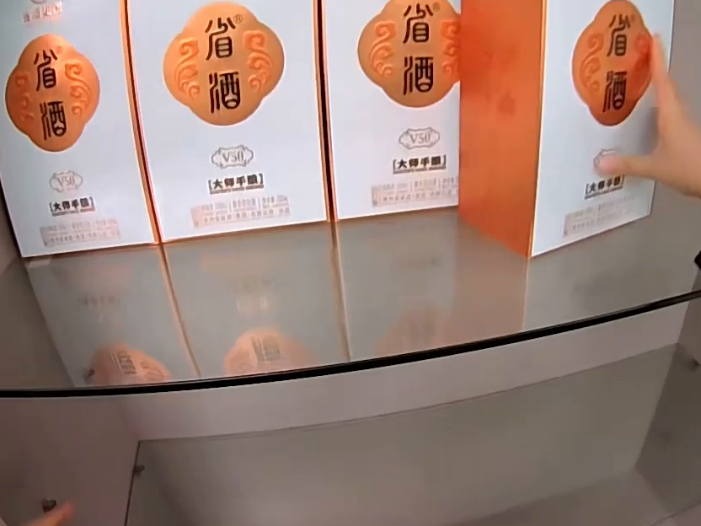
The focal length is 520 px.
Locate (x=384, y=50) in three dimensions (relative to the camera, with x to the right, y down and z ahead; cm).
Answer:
(2.6, -18.8, 43.4)

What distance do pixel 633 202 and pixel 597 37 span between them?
0.179 m

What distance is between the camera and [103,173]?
1.495 ft

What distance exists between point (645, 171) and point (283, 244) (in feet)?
1.132

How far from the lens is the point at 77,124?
43.1 cm

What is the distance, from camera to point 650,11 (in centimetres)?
35.2

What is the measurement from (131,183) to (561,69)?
1.294 feet

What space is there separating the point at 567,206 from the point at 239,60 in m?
0.312

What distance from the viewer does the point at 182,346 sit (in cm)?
56.2

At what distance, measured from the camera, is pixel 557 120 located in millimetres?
362

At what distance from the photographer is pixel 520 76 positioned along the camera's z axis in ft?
1.181

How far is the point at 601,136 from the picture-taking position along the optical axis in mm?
384

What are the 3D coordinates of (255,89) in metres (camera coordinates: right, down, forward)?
(-0.088, -0.151, 0.439)

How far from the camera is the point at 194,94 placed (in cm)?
43.4

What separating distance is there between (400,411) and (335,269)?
36.6 cm

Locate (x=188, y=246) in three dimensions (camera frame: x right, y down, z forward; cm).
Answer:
(-16.3, -1.4, 50.4)

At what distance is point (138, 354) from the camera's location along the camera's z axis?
56.1cm
